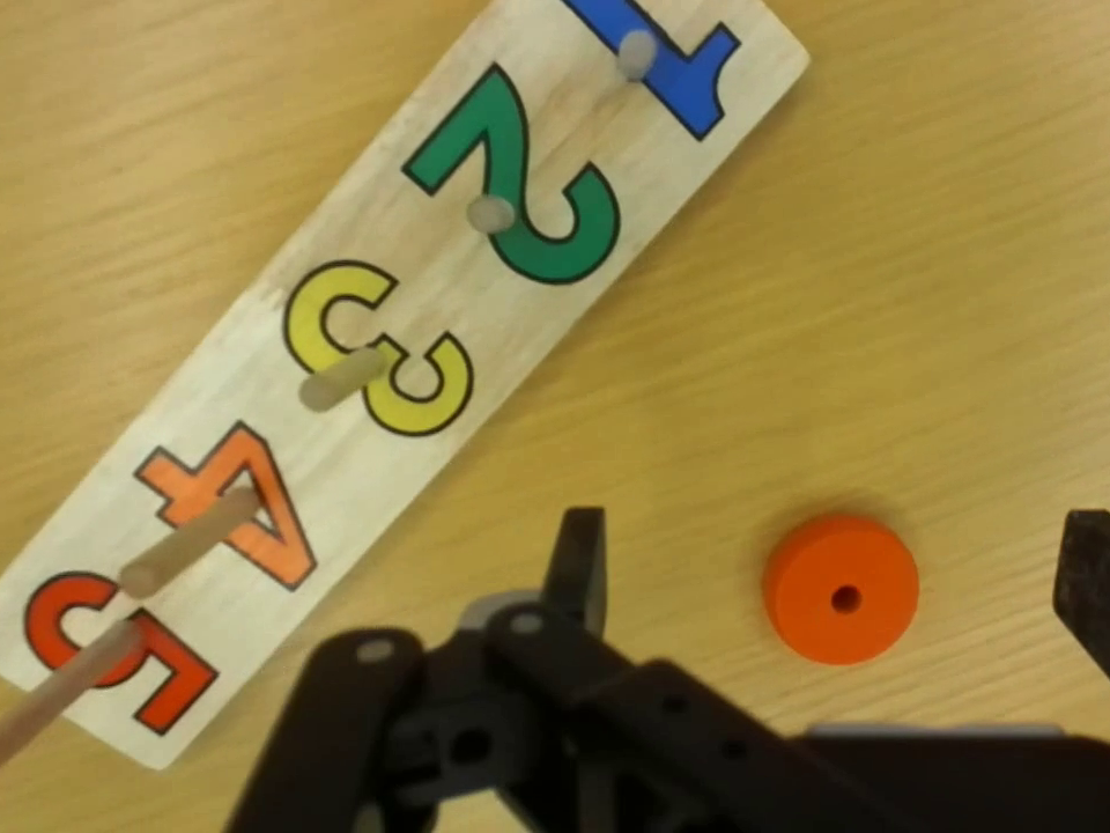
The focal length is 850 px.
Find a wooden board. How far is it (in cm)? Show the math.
Pixel: (525, 125)
Endpoints: (279, 252), (475, 429)
Size in the image = √((475 - 279)² + (429 - 252)²) = 264 px
Physical size ≈ 5.2 cm
Depth = focal length × physical size / size in the image = 850 × 5.2 / 264 = 16.7 cm
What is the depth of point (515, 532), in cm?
20.2
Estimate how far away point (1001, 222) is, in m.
0.194
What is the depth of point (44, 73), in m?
0.169
